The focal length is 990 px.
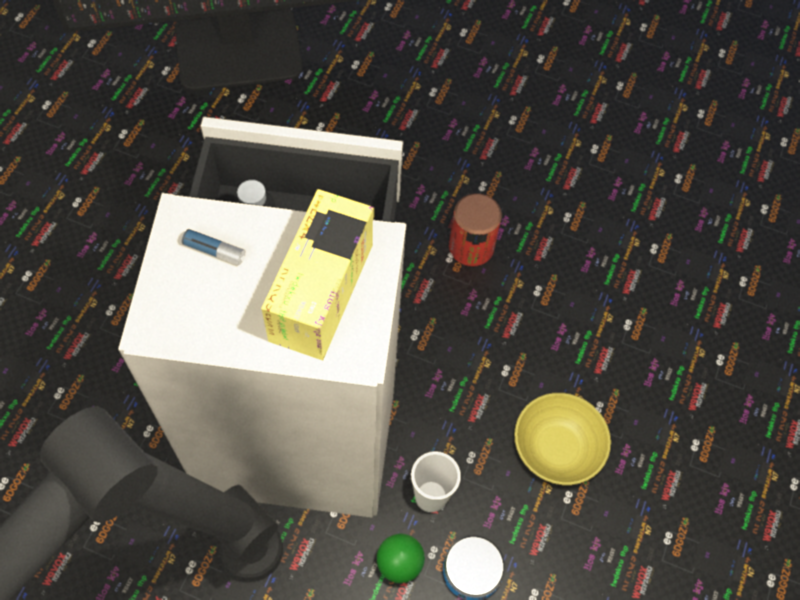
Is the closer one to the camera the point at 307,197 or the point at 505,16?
the point at 307,197

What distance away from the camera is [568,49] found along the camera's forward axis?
1.83m

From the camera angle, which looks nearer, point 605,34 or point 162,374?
point 162,374

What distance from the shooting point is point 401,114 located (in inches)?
69.00

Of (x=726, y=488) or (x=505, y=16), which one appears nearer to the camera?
(x=726, y=488)

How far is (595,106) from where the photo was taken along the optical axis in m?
1.77

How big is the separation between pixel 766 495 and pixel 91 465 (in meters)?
1.05

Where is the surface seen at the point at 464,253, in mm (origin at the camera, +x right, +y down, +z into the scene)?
(103, -75, 1584)

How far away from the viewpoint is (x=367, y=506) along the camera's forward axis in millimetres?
1376

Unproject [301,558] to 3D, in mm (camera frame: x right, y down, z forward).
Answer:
(-139, 365, 1397)

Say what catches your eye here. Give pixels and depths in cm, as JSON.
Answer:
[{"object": "ball", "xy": [400, 558], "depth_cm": 133.6}, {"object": "battery", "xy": [213, 247], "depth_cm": 101.6}]

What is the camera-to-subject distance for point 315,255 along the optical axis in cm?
94.7

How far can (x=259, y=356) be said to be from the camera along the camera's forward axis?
0.98 m

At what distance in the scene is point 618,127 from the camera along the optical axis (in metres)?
1.75

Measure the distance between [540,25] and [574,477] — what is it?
2.883ft

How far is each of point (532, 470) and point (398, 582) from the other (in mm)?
249

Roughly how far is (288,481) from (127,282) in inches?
18.85

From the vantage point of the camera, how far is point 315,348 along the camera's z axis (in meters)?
0.96
